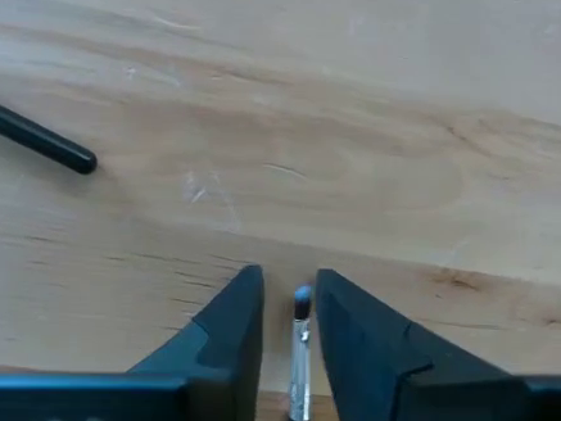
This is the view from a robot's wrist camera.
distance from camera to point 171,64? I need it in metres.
0.084 metres
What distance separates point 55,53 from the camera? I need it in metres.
0.079 metres
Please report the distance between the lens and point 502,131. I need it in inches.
4.0 inches
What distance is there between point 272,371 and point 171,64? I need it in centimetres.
7.9 centimetres
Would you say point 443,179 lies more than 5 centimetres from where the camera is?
Yes
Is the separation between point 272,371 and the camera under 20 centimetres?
Yes
